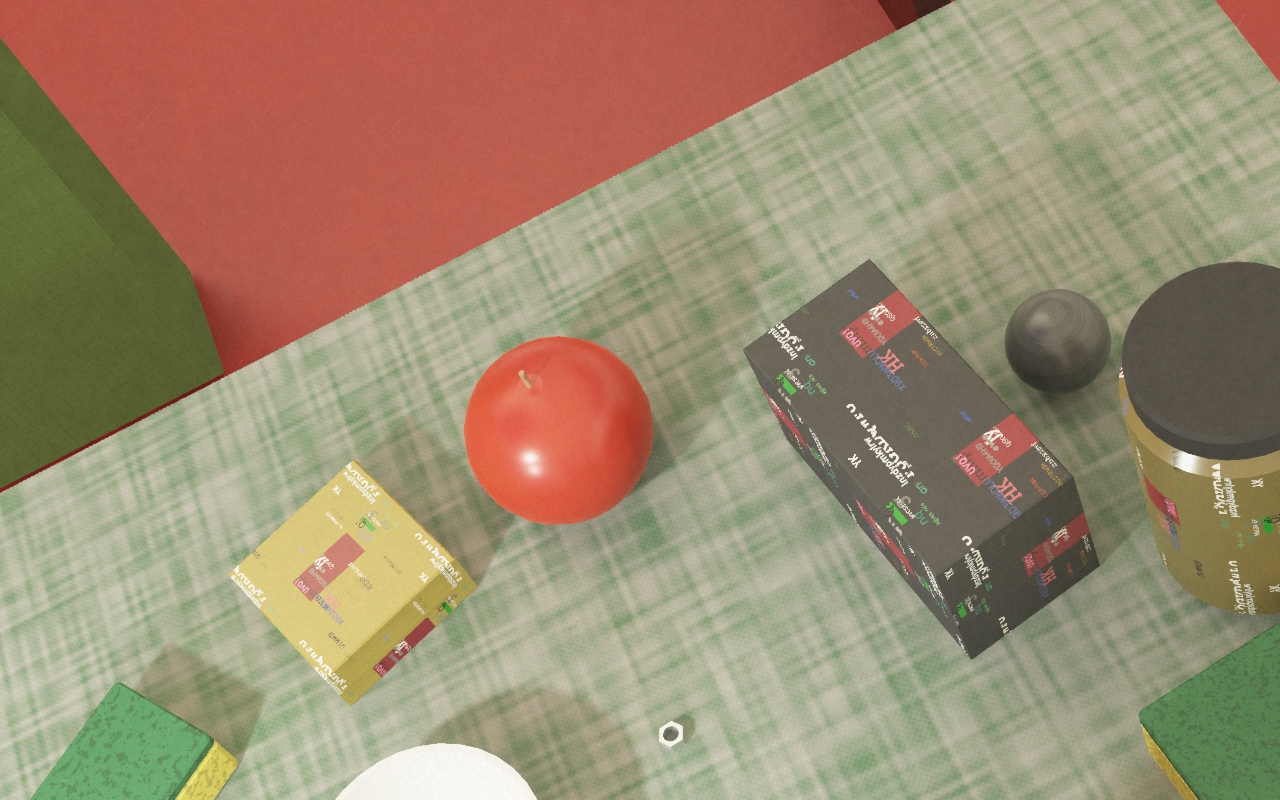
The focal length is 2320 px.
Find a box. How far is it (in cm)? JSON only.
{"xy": [353, 581], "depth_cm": 97.5}
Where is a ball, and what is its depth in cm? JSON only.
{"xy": [1057, 341], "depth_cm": 92.0}
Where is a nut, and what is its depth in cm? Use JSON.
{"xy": [667, 731], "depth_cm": 92.4}
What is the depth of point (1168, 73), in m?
1.02
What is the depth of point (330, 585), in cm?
97.7
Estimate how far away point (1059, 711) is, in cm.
88.2
